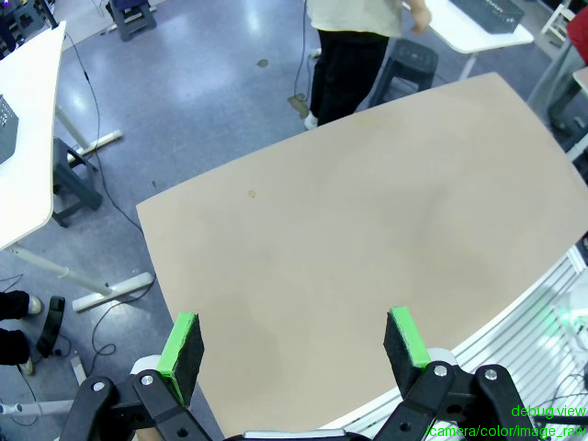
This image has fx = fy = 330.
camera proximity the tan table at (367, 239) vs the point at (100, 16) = The tan table at (367, 239)
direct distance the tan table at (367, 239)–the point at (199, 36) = 2.41 m
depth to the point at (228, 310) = 0.64 m
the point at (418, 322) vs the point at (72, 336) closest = The point at (418, 322)
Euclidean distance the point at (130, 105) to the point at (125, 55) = 0.66 m
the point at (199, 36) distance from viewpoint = 2.30 m
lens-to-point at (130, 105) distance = 2.04 m
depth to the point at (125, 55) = 2.26 m
